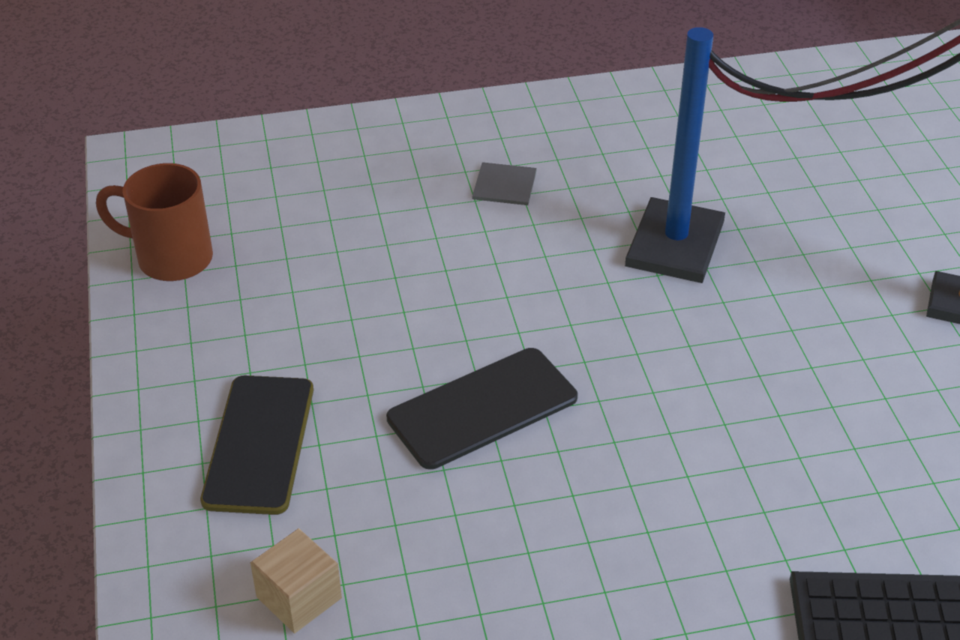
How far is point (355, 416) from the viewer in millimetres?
1216

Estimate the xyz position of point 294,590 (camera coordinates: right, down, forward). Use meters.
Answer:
(-0.132, 0.193, 1.032)

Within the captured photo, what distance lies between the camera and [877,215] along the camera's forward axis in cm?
140.7

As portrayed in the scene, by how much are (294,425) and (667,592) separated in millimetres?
336

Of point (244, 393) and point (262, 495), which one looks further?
point (244, 393)

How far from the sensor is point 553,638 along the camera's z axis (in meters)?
1.056

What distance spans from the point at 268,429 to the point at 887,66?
0.828 meters

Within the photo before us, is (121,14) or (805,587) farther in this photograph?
(121,14)

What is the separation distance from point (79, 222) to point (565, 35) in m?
0.985

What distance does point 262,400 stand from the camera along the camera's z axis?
1.218 metres

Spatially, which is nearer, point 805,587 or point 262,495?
point 805,587

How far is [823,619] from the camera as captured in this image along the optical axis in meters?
1.050

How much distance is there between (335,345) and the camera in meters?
1.278

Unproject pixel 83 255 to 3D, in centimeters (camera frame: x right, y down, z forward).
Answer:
(-62.9, -10.3, 229.5)

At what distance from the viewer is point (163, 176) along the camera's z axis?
1339 mm

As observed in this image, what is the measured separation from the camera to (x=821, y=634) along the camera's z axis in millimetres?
1038

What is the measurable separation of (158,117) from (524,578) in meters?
1.683
